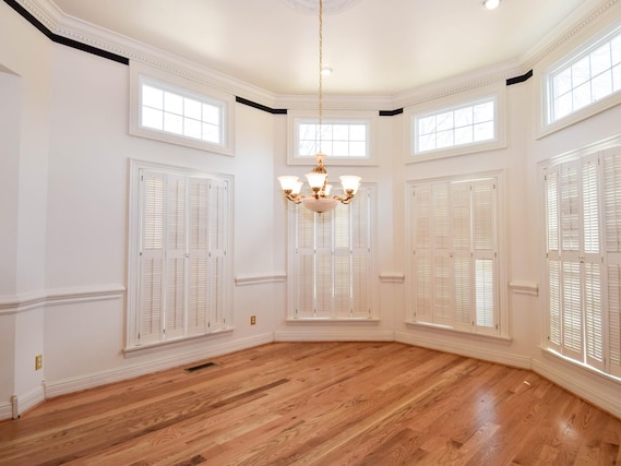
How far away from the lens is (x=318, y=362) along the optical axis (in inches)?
159

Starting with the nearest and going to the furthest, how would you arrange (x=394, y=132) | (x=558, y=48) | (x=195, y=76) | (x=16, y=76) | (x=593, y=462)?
(x=593, y=462) → (x=16, y=76) → (x=558, y=48) → (x=195, y=76) → (x=394, y=132)

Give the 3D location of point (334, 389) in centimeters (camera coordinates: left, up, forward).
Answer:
(-22, -147, 332)

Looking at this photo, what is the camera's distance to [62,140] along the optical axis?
3.17m

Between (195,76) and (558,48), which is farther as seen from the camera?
(195,76)

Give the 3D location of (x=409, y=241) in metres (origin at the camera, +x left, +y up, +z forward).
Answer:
(-1.34, -0.12, 4.79)

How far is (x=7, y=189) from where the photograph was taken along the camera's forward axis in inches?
107

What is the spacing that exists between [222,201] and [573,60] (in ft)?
12.8

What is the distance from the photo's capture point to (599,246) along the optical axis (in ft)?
9.82

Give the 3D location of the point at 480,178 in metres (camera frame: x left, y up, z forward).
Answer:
(-2.03, 0.65, 4.25)

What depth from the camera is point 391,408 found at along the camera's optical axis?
2.95m

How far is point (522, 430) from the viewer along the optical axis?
8.62 ft

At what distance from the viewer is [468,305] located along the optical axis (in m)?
4.32

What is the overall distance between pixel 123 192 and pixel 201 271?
1.20 m

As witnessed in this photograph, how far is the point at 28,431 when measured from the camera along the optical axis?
253 cm

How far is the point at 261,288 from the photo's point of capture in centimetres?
473

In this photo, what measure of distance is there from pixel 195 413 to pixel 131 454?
0.62 meters

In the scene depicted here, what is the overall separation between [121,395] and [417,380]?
282cm

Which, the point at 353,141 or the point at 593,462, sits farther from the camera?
the point at 353,141

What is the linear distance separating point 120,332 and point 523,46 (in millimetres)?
5086

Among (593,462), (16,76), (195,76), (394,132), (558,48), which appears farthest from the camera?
(394,132)

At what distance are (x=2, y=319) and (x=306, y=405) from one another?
249cm

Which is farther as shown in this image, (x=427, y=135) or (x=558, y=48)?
(x=427, y=135)
